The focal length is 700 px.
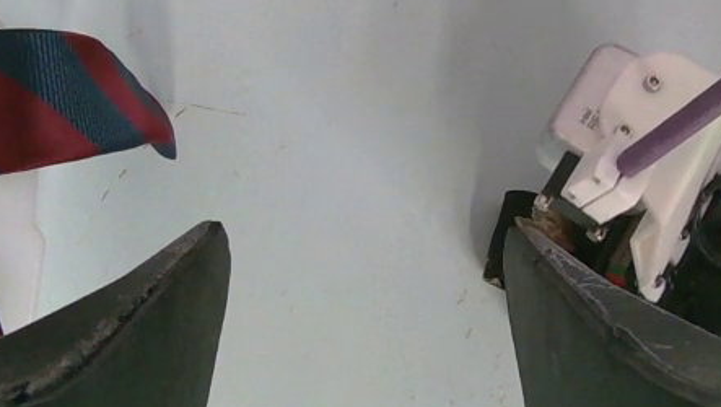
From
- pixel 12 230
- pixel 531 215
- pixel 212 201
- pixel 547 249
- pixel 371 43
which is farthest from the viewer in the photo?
pixel 531 215

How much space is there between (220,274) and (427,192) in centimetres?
20.8

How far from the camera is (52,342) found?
0.09m

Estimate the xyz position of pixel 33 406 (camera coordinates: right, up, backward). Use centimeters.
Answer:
(-3.1, -1.9, -6.8)

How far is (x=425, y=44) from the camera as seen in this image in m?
0.34

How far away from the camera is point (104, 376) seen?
3.34 inches

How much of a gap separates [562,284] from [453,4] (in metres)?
0.27

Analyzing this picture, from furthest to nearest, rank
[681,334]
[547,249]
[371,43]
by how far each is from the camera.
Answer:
1. [371,43]
2. [547,249]
3. [681,334]

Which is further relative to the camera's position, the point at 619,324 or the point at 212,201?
the point at 212,201

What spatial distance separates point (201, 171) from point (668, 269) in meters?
0.19

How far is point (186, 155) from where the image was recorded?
300 mm

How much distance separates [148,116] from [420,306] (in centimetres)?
17.1

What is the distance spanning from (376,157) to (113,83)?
0.15m

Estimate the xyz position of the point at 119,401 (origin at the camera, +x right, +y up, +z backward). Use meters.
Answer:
(-0.030, -0.025, -0.090)

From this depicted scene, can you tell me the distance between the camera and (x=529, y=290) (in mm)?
127

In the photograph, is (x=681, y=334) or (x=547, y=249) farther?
(x=547, y=249)

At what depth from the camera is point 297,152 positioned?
1.047ft

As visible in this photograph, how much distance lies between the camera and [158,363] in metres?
0.10

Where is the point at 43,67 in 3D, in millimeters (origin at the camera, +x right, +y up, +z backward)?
(-83, 36, -182)

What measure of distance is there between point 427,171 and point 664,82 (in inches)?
5.70

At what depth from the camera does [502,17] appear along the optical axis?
0.36 meters

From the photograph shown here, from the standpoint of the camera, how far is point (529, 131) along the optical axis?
0.37 meters

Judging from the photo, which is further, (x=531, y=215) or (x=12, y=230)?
(x=531, y=215)
